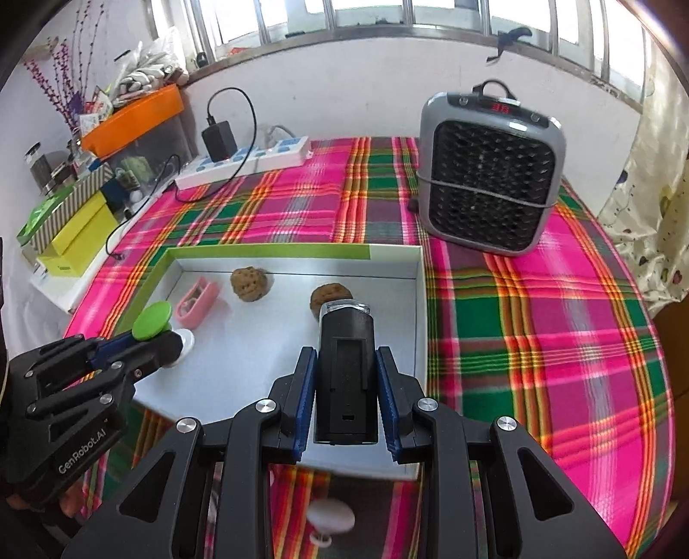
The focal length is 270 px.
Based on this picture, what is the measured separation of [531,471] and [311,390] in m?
0.082

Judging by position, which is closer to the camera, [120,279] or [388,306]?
[388,306]

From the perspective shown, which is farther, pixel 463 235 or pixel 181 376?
pixel 463 235

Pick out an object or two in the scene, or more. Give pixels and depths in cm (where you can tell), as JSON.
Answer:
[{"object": "plaid tablecloth", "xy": [538, 344], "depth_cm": 15.3}, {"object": "white knob", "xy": [329, 518]}, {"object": "grey fan heater", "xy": [488, 171], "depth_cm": 15.6}]

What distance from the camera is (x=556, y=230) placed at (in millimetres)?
224

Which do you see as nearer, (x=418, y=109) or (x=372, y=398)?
(x=372, y=398)

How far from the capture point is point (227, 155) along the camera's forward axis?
37.9 cm

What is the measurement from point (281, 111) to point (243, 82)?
0.114 m

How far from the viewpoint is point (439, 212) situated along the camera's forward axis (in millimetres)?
198

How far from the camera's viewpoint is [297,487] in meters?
0.121

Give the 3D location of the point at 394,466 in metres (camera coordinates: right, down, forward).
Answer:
(0.029, 0.101, 0.124)

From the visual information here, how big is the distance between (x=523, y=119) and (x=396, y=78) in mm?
351

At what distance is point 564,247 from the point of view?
0.208 metres

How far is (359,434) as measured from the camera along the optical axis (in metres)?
0.094

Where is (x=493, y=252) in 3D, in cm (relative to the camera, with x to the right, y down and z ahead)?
(13.4, -3.2, 20.7)

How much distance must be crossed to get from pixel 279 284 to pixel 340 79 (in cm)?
41.5

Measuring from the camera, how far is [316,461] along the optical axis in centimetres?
13.1

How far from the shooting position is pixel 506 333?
0.164 m
